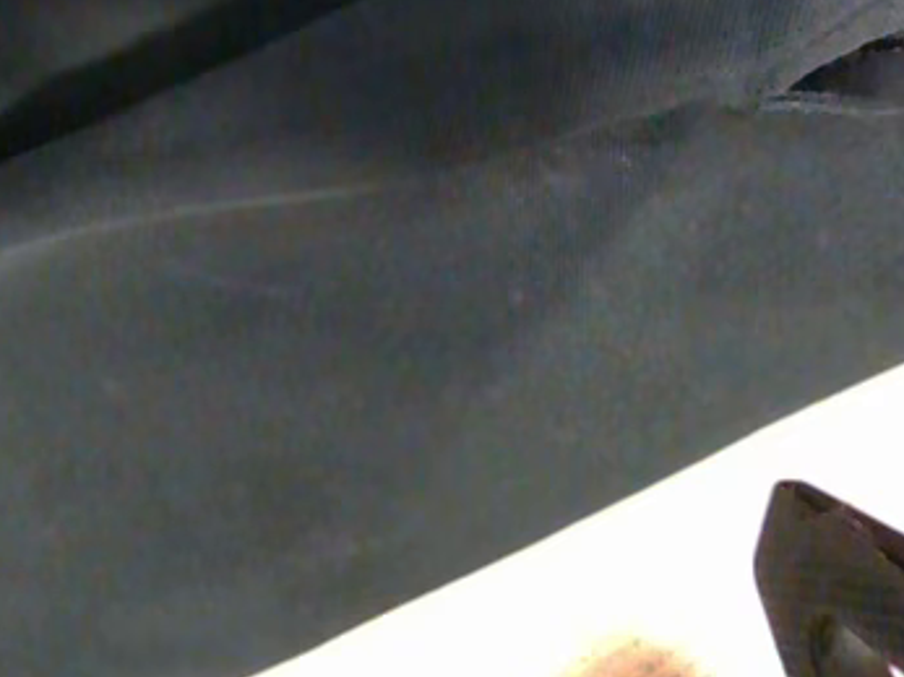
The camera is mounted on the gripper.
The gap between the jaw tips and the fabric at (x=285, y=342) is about 0.076 m.
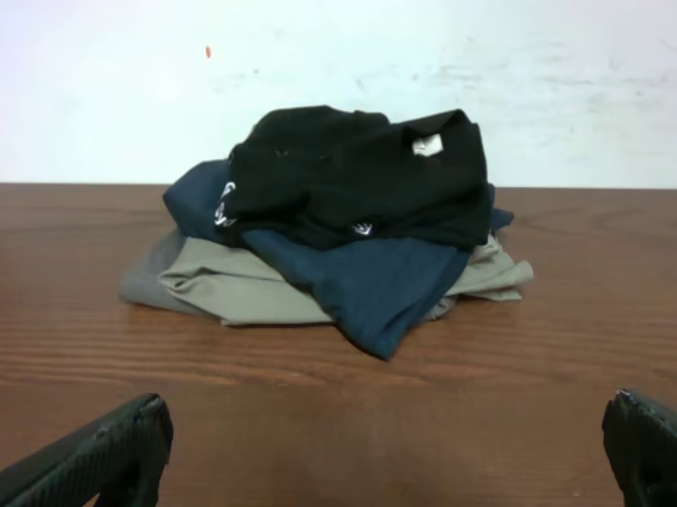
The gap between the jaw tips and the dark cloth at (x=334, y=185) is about 0.280 m.
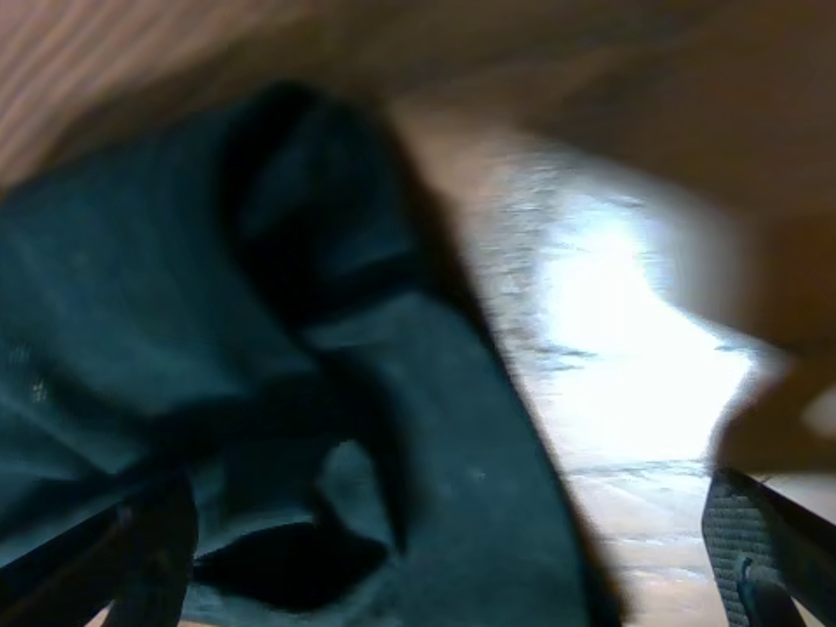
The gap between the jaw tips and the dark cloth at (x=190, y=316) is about 0.057 m.
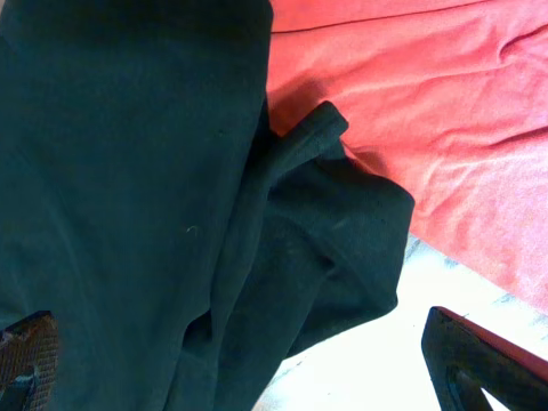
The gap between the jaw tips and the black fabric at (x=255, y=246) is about 0.125 m.
